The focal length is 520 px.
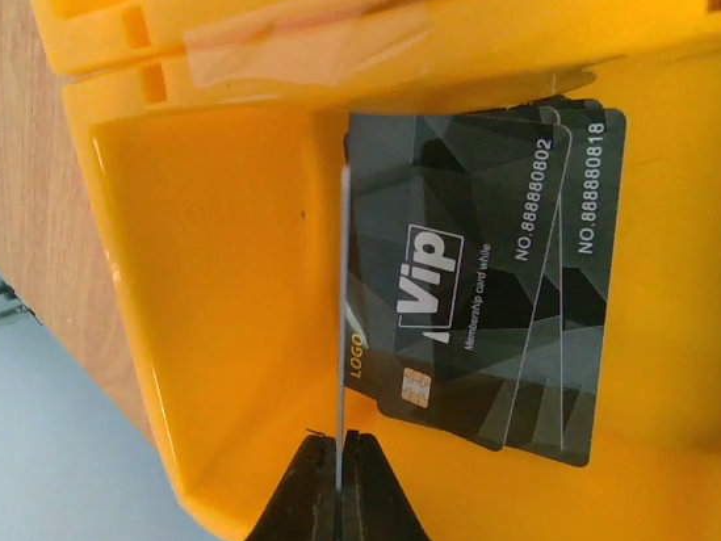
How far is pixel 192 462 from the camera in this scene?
0.132 m

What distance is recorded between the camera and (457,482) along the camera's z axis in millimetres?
123

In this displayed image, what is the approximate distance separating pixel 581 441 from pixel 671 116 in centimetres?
7.8

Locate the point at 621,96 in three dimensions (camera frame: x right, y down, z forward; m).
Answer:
(0.059, -0.040, 0.120)

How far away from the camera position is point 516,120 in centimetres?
11.0

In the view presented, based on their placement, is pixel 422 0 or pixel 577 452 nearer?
pixel 422 0

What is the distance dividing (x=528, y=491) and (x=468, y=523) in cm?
1.7

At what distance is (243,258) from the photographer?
5.16 inches

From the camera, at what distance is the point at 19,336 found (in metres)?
0.414

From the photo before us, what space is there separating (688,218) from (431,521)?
0.090m

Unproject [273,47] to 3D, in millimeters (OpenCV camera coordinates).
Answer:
(-13, -33, 76)

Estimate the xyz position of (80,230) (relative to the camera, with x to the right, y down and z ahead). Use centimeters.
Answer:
(-15.6, -2.2, 27.9)

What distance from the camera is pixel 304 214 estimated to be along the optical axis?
156 millimetres

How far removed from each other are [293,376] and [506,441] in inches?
2.41

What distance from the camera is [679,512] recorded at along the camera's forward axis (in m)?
0.112

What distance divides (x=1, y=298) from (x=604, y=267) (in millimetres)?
466

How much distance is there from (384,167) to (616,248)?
6.1 centimetres

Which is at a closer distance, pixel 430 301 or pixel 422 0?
pixel 422 0

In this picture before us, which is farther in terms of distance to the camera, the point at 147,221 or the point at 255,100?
the point at 147,221

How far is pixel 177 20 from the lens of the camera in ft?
0.276

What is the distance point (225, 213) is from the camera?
124 mm

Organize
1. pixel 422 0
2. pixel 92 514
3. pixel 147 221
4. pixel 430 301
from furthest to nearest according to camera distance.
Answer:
pixel 92 514
pixel 430 301
pixel 147 221
pixel 422 0

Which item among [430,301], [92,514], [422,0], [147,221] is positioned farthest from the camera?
[92,514]
